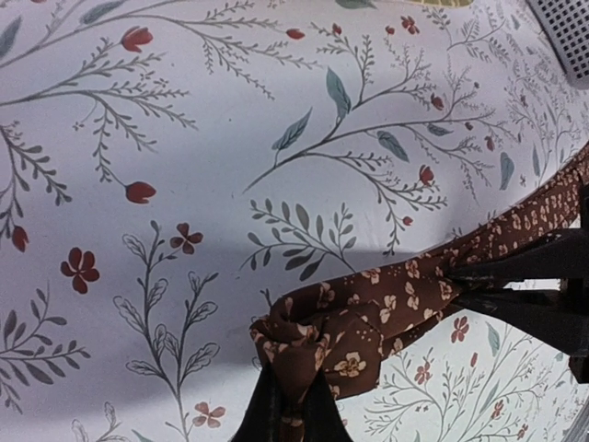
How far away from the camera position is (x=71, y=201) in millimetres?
104

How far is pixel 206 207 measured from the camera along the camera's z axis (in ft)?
0.402

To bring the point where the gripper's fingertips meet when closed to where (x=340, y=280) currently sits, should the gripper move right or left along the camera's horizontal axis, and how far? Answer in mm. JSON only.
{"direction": "right", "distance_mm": 18}

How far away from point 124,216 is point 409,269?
12.9 centimetres

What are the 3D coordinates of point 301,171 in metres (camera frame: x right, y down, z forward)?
(0.004, -0.020, 0.138)

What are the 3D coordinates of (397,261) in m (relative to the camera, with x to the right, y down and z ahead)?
(0.053, 0.022, 0.150)

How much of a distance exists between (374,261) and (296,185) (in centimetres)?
5.2

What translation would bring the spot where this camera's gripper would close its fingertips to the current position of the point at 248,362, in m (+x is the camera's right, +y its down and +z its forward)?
(-0.019, 0.009, 0.027)

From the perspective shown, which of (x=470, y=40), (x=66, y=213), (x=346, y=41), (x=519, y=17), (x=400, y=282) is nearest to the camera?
(x=66, y=213)

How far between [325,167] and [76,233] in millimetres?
111

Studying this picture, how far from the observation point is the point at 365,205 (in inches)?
5.80

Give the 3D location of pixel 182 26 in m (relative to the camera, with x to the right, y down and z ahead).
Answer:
(-0.053, -0.092, 0.127)

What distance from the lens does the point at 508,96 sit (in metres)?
0.212

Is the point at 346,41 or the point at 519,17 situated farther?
the point at 519,17

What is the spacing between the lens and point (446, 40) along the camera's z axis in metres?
0.191

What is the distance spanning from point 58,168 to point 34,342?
0.072 m

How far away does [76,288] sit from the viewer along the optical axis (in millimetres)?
101

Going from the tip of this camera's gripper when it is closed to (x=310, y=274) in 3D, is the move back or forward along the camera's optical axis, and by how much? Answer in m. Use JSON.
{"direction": "forward", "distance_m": 0.040}

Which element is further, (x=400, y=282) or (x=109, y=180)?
(x=400, y=282)

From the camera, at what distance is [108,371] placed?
101 mm

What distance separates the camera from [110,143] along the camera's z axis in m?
0.112

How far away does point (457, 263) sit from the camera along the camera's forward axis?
157 millimetres

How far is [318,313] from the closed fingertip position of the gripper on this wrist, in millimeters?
23

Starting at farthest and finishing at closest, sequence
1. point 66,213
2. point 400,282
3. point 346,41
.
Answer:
point 346,41, point 400,282, point 66,213

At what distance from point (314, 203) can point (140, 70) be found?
99 millimetres

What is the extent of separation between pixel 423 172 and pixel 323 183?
0.064m

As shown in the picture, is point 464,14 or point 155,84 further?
point 464,14
